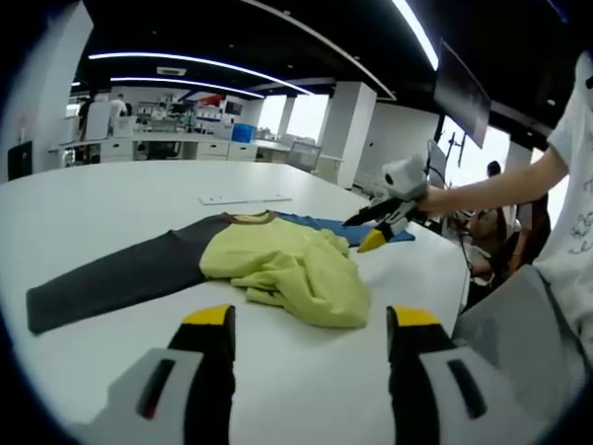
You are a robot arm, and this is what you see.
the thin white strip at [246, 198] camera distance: 23.7 in
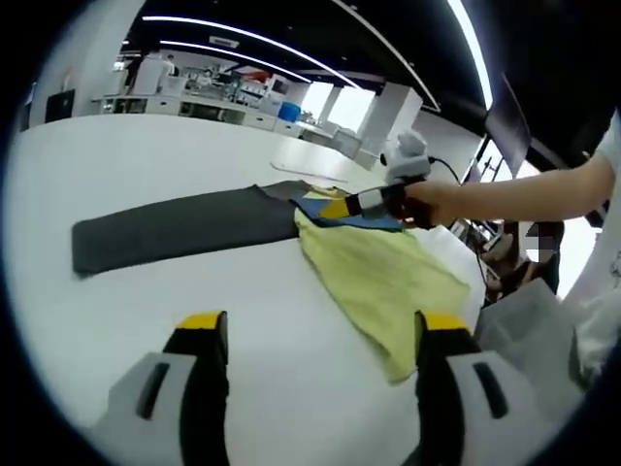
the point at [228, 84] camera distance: 169.1 in
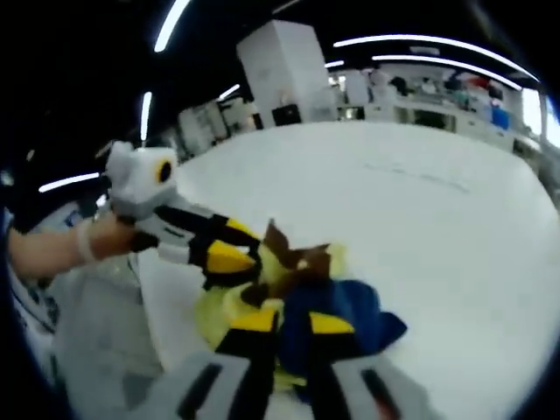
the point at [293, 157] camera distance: 23.1 in
